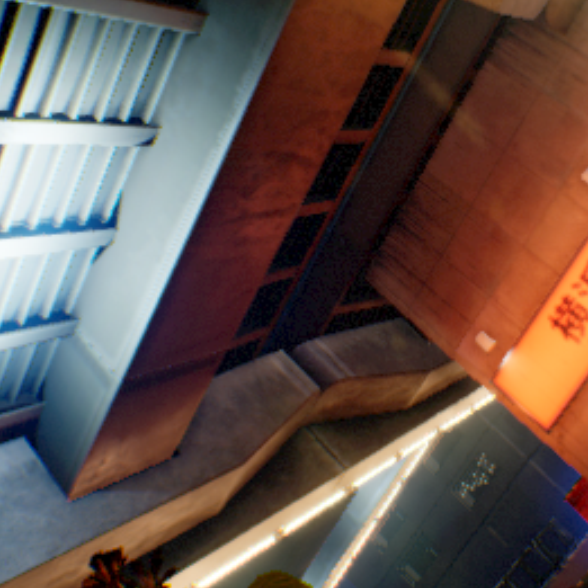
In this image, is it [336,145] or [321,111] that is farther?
[336,145]

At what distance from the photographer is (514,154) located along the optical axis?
1478 cm

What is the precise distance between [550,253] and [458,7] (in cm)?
589

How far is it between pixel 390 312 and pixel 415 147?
668cm

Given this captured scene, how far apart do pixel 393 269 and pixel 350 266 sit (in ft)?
4.40

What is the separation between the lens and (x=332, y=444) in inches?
727

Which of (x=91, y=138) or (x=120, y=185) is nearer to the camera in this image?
(x=91, y=138)

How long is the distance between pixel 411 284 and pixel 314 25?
9089 mm

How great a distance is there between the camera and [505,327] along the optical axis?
51.3ft

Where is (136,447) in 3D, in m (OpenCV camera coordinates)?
(-2.50, 2.47, 13.43)

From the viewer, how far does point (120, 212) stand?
11.2 metres

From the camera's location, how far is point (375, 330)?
20.6 meters

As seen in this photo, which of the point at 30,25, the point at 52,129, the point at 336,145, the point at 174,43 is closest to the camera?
the point at 30,25

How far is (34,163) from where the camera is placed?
10.00 m

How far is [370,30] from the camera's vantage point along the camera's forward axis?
9768 mm

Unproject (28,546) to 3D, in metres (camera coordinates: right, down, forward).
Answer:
(-3.70, 3.56, 12.13)

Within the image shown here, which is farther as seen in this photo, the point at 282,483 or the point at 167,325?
the point at 282,483

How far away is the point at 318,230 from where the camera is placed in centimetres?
1574

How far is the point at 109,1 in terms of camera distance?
27.8 feet

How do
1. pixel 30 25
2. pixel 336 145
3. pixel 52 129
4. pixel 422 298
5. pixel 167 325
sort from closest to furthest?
pixel 30 25 < pixel 52 129 < pixel 167 325 < pixel 336 145 < pixel 422 298

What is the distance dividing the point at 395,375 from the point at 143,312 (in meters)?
9.65

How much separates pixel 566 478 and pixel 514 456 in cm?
325

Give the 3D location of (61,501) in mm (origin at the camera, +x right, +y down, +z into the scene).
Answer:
(-3477, 3142, 12901)
